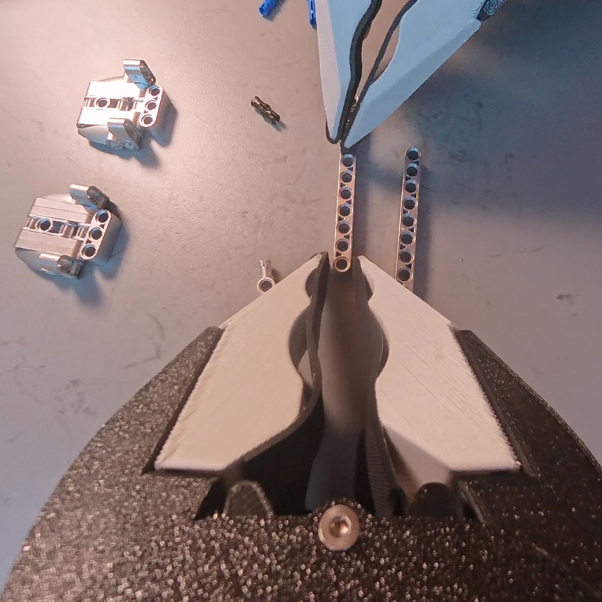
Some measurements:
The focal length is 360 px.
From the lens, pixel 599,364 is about thirteen centimetres away.
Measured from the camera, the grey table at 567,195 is fifteen centimetres away.
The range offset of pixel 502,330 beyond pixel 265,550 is nine centimetres.
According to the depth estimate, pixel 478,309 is fourteen centimetres from the camera.
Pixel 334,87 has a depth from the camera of fourteen centimetres.
